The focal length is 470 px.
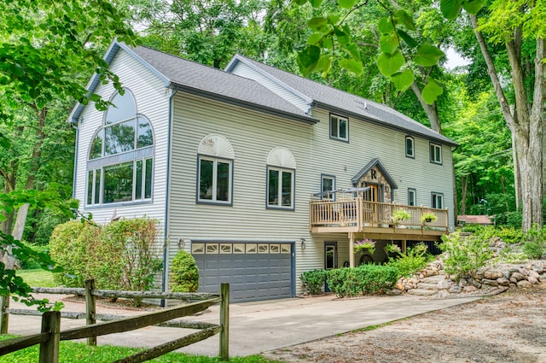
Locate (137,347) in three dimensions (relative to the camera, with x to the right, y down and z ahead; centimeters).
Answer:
(-219, 268, 765)

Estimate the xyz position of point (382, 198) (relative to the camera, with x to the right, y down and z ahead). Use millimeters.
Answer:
(5065, 788, 21828)

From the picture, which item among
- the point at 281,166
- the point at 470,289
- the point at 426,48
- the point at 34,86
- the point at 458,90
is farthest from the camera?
the point at 458,90

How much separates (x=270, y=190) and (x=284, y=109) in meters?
3.06

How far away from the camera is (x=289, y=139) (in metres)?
18.2

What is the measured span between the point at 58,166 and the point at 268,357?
2392 centimetres

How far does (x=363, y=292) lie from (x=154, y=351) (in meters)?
12.4

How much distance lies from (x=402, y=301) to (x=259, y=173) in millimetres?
6497

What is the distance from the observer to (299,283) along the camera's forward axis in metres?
18.0

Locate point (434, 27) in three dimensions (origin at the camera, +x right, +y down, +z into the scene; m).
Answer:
(7.84, -7.45, 22.92)

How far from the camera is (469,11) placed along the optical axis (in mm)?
2291

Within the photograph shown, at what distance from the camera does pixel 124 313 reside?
1267 centimetres

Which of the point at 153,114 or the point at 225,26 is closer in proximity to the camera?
the point at 153,114

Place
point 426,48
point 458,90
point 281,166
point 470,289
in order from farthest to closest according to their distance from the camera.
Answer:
point 458,90
point 281,166
point 470,289
point 426,48

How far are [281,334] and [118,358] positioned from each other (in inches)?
129

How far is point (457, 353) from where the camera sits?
7.05 m

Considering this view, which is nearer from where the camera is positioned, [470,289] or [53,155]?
[470,289]

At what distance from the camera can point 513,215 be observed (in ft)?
76.6

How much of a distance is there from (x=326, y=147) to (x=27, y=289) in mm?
16800

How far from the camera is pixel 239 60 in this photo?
22.1 meters

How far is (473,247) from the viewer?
1474 centimetres

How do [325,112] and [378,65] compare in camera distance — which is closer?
[378,65]

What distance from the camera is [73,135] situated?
2583 cm
